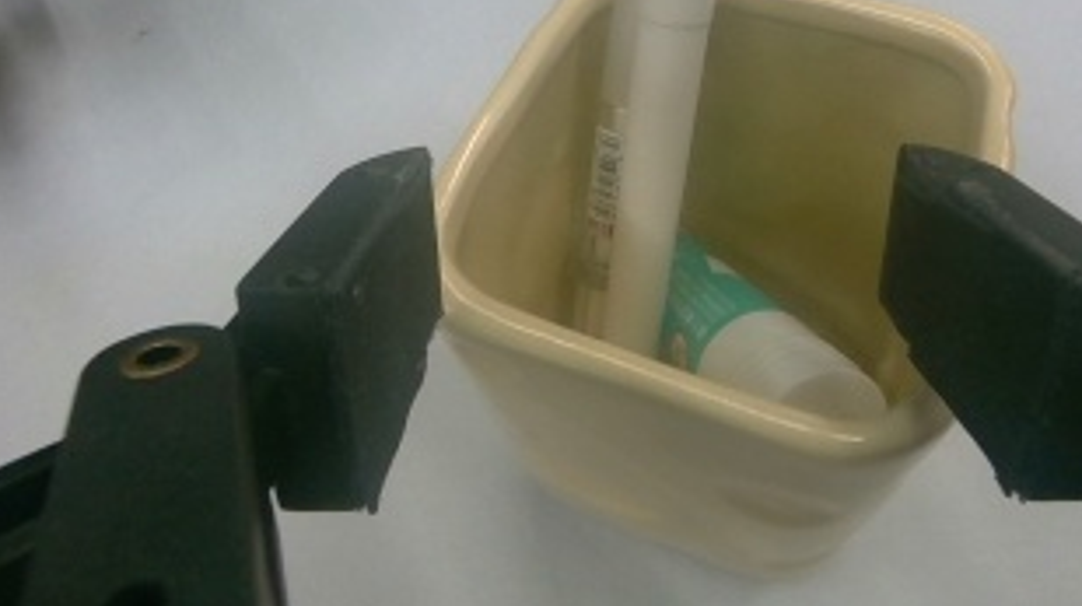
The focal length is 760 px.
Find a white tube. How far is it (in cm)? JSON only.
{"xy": [754, 341], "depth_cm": 14.0}
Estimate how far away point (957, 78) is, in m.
0.128
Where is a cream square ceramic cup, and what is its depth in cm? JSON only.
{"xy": [744, 295], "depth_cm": 15.4}
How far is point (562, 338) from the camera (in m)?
0.104
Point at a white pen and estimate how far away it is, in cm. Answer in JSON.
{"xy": [656, 103], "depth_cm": 14.3}
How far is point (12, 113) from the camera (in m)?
0.281
